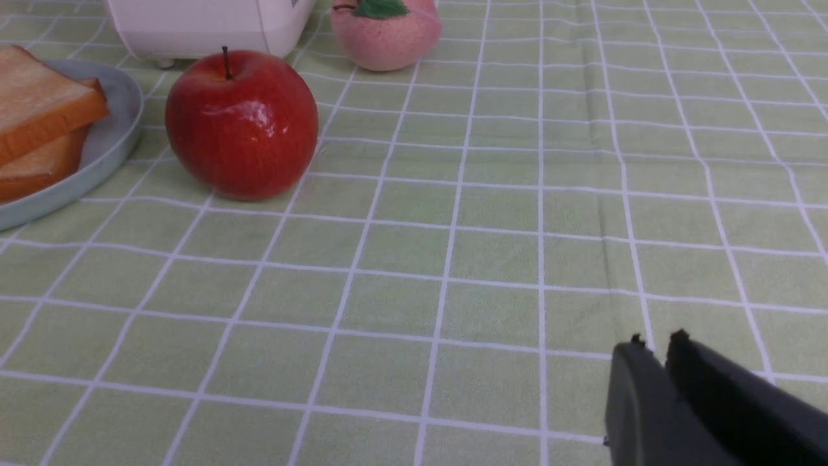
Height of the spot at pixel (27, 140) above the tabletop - 27 millimetres.
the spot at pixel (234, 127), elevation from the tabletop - 55 millimetres.
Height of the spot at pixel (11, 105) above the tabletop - 35 millimetres.
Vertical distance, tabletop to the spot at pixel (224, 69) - 69 millimetres.
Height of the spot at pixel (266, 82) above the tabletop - 68 millimetres.
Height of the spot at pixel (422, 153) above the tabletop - 0 millimetres.
